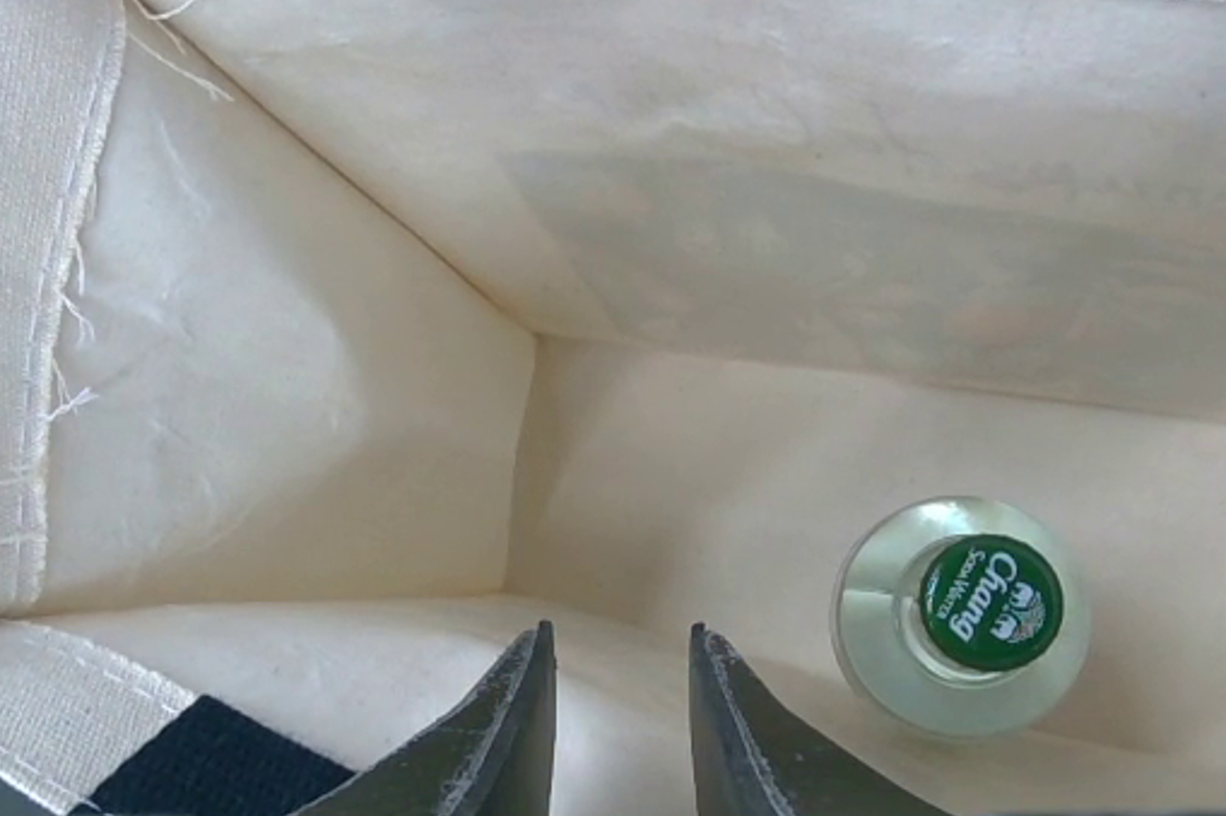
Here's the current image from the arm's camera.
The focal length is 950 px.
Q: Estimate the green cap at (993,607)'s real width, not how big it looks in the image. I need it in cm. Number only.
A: 2.7
